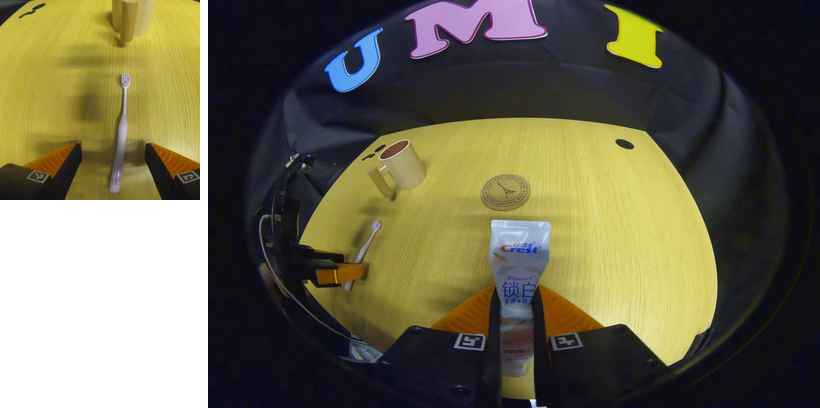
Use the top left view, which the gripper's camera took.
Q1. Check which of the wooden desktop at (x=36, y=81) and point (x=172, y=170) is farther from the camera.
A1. The wooden desktop at (x=36, y=81)

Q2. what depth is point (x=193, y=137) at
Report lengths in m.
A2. 0.139 m

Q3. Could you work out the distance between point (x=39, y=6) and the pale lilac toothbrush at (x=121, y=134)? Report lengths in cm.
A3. 50.5 cm

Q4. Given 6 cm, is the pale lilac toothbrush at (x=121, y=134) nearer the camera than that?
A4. No

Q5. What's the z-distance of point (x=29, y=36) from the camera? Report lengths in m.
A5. 0.236 m

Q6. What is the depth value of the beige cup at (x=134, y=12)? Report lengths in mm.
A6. 127 mm

